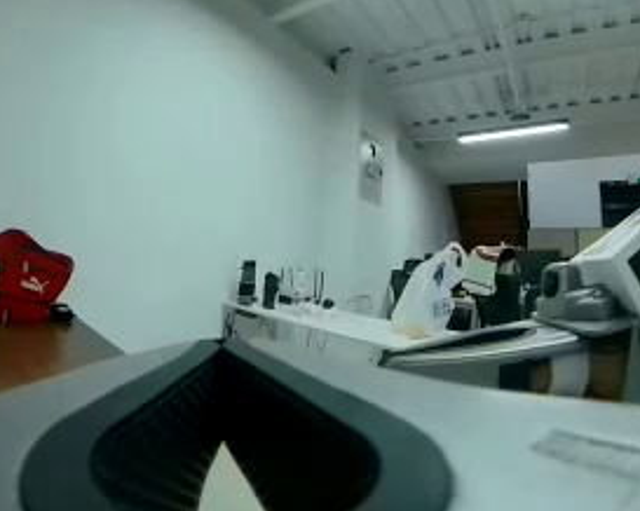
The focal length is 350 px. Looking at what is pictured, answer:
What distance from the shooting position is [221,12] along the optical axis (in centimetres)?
175.2

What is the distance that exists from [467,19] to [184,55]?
7.312 feet

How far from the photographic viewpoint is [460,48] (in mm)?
2836

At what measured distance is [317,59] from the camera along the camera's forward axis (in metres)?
2.719

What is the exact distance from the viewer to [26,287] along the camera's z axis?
88.8 centimetres

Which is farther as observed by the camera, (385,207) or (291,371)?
(385,207)

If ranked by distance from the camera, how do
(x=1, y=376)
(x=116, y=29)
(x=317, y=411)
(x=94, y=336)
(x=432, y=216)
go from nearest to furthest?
(x=317, y=411), (x=1, y=376), (x=94, y=336), (x=116, y=29), (x=432, y=216)

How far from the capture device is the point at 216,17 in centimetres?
172.6

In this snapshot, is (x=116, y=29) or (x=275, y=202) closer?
(x=116, y=29)

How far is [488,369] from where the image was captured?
7.59 inches

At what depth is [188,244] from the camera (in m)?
1.743

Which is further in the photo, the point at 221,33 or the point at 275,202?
the point at 275,202

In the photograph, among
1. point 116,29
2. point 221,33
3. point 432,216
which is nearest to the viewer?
point 116,29

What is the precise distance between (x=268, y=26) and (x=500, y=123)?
132.56 inches

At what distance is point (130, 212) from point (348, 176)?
184.8 cm

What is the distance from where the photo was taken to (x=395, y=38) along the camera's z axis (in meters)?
2.723

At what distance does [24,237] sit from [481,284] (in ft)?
9.187

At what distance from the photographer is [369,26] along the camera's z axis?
2.534 m

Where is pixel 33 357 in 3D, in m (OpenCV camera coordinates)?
(-0.668, 0.291, 0.688)

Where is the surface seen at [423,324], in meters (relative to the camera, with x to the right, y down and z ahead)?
(0.463, 0.312, 1.671)

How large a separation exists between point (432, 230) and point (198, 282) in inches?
173.36

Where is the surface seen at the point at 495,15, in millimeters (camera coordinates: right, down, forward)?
(1212, -1416, 1933)

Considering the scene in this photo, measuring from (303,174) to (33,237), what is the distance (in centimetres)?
189.9
